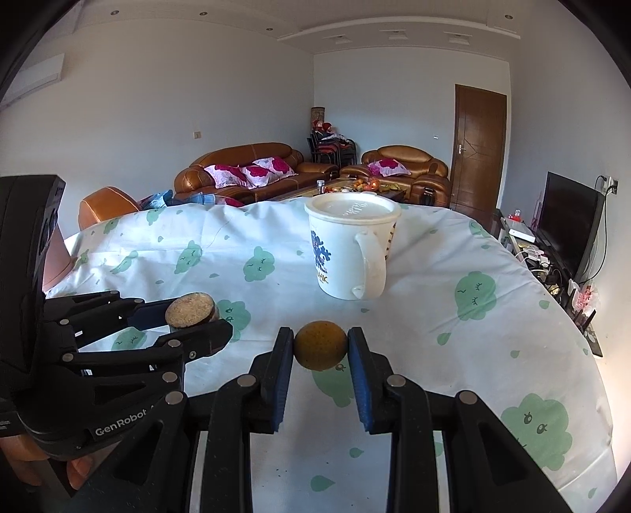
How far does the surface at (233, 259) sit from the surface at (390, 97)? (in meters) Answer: About 4.245 m
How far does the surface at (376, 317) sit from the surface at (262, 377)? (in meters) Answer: About 0.169 m
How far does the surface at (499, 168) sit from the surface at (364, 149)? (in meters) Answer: About 2.367 m
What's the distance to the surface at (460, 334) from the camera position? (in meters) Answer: About 0.179 m
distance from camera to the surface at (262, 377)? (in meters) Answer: About 0.081 m
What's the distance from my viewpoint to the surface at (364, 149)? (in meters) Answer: About 3.820 m
